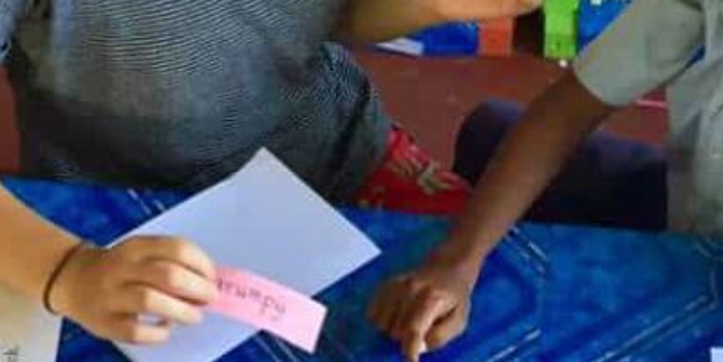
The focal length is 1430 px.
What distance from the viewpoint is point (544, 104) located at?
126cm

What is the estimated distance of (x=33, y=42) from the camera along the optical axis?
120 cm

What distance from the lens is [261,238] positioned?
117 cm

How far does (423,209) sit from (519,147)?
0.23 meters

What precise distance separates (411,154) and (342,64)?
0.14 meters

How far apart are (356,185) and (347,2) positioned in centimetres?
20

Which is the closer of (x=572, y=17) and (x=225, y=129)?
(x=225, y=129)

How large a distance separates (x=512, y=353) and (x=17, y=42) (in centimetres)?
49

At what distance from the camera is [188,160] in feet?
4.42

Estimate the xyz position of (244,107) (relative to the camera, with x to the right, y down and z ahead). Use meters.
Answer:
(-0.11, -0.07, 1.33)

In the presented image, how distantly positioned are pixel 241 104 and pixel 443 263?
11.6 inches

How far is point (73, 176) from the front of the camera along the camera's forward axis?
1.37 meters

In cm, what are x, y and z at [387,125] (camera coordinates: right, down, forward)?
(3, -6, 151)

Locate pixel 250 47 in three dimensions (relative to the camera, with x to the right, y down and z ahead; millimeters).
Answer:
(-98, -118, 1284)

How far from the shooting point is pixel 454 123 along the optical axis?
2.34 meters

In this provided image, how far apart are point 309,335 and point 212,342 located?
10cm

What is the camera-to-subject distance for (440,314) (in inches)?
43.4

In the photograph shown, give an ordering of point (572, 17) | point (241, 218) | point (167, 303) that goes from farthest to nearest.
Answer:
point (572, 17) → point (241, 218) → point (167, 303)

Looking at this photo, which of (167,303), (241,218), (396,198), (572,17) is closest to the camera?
(167,303)

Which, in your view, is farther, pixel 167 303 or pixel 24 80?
pixel 24 80

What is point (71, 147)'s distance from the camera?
135 cm

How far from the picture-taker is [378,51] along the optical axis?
2471 millimetres
